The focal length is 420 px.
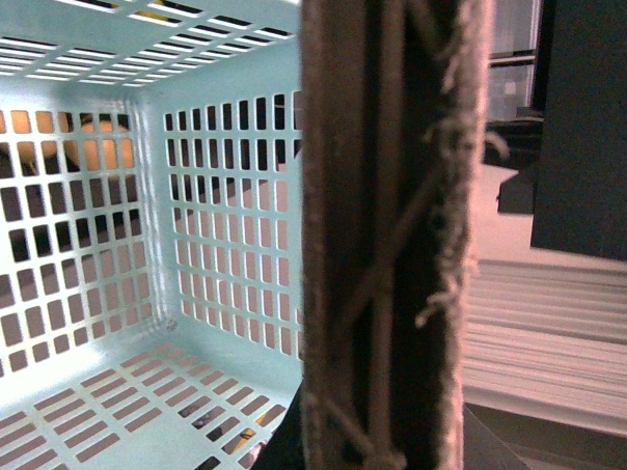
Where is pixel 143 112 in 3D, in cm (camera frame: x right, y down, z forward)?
(-13.5, -9.8, 33.1)

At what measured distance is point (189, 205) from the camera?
1.123 feet

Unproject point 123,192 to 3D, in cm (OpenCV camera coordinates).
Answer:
(-14.7, -3.3, 32.1)

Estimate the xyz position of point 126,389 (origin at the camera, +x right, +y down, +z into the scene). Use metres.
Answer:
(-0.139, 0.115, 0.305)

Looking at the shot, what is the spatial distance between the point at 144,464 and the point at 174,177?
22.3cm

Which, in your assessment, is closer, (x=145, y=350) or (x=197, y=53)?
(x=197, y=53)

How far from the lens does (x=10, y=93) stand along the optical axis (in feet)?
0.866

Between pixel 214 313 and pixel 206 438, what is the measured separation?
0.410 ft

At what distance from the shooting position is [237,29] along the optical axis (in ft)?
0.717

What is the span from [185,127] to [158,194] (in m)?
0.063

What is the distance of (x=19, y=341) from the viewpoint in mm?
306

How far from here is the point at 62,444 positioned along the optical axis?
25.7 centimetres

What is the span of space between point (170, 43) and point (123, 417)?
9.46 inches

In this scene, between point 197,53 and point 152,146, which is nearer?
point 197,53

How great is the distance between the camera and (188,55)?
0.799 feet

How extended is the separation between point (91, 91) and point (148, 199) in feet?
0.301

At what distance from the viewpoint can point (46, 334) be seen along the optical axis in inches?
12.01

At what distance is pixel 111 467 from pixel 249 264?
171mm

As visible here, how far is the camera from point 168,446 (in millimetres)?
259

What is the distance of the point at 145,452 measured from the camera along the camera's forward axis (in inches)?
10.03
